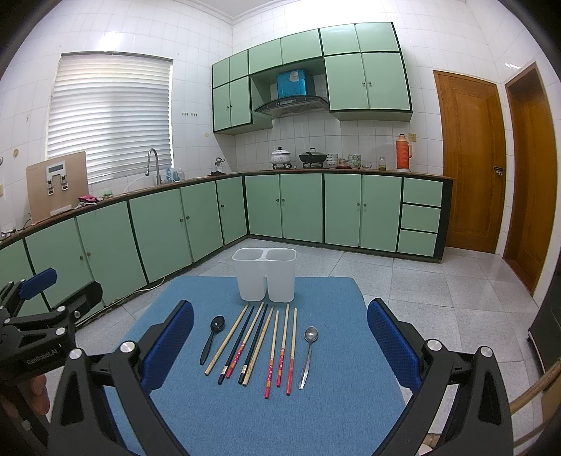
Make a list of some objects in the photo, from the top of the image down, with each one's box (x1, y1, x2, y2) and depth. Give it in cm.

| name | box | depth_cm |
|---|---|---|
| range hood | [255, 95, 329, 118] | 189.7 |
| orange thermos | [396, 134, 413, 172] | 152.3 |
| wooden door | [280, 173, 323, 242] | 207.8 |
| wooden door | [181, 182, 224, 261] | 184.6 |
| wooden door | [76, 201, 147, 305] | 112.1 |
| black spoon | [200, 316, 225, 365] | 42.4 |
| silver metal spoon | [299, 326, 318, 390] | 40.0 |

